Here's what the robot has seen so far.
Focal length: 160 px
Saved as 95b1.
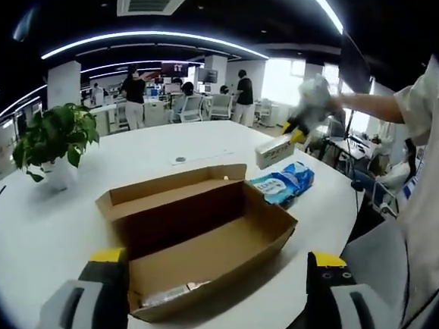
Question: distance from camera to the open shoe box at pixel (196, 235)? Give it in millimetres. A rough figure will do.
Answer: 306 mm

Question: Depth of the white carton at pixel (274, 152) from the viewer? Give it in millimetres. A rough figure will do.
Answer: 392 mm

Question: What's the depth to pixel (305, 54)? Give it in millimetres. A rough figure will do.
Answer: 3352 mm

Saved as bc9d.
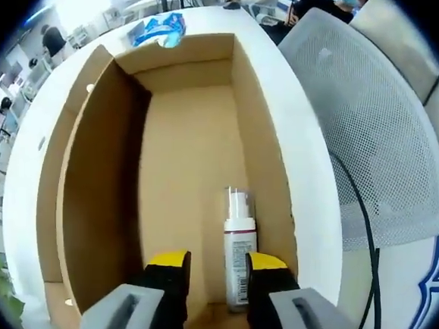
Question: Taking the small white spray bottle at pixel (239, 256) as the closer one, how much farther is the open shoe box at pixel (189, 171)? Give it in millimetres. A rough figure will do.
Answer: 59 mm

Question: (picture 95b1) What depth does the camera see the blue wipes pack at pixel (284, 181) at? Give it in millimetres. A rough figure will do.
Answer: 462 mm

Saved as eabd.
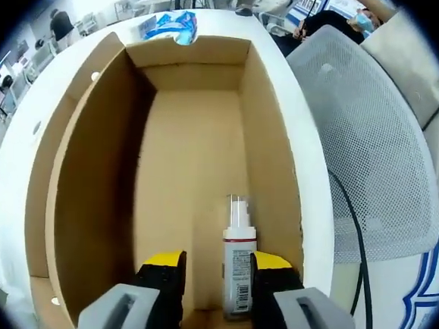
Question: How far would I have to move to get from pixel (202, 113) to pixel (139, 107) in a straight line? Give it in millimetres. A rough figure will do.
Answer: 88 mm

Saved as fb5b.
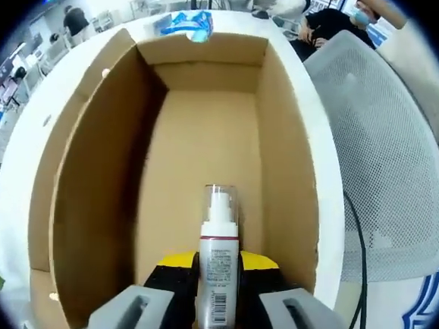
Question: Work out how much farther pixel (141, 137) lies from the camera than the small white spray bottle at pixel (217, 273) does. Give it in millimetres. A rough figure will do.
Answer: 89 mm

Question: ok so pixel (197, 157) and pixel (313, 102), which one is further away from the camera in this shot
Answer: Pixel (313, 102)

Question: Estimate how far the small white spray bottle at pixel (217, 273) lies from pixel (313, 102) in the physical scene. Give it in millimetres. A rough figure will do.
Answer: 277 mm

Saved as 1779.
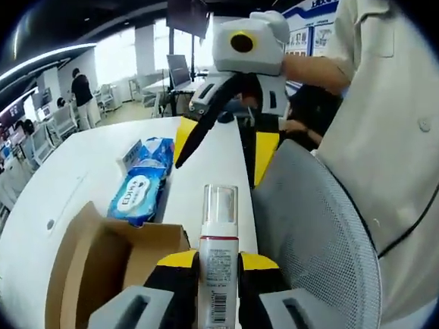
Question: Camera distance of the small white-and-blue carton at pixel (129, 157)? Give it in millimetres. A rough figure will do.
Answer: 430 mm

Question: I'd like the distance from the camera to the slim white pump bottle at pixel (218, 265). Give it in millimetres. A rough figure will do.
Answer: 88 mm

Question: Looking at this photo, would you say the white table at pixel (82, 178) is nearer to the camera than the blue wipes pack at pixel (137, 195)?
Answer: Nope

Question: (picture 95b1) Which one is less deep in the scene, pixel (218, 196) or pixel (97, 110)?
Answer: Pixel (218, 196)

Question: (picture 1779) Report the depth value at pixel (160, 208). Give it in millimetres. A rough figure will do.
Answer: 343 mm

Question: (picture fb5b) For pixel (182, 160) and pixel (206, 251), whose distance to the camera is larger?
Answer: Pixel (182, 160)

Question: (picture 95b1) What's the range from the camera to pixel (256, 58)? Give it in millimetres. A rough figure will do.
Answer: 4802 mm

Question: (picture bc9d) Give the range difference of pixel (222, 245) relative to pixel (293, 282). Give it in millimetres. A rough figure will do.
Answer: 89 mm

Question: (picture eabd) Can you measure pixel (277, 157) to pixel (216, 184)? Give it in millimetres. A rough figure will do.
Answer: 79 mm

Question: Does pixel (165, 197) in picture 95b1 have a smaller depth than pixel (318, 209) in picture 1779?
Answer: Nope

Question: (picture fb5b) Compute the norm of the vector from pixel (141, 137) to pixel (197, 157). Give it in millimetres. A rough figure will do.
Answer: 74 mm

